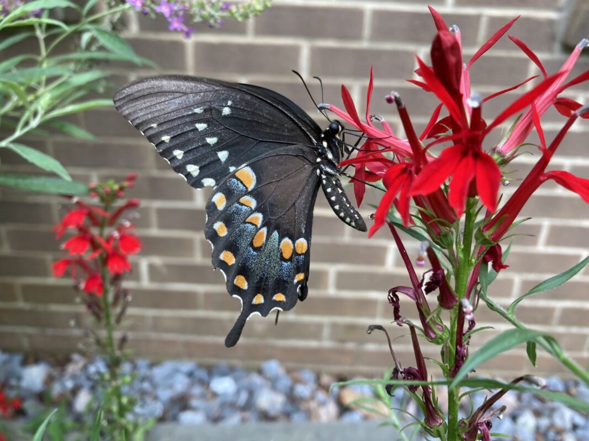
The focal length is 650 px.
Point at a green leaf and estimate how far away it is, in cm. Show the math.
Location: (494, 350)
Edges: (450, 385), (538, 331)
Apparent size = sqrt((538 - 450)^2 + (385 - 331)^2) = 103 px
Real size ≈ 2.9 cm
Distance from the camera = focal length * real size / apparent size = 650 * 2.9 / 103 = 18.3 cm
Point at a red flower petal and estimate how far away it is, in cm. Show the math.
Location: (522, 102)
Edges: (482, 133), (561, 73)
Apparent size = sqrt((561 - 482)^2 + (133 - 73)^2) = 99 px
Real size ≈ 2.7 cm
Distance from the camera = focal length * real size / apparent size = 650 * 2.7 / 99 = 17.7 cm
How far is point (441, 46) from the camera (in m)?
0.181
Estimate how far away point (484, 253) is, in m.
0.210
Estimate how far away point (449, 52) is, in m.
0.181
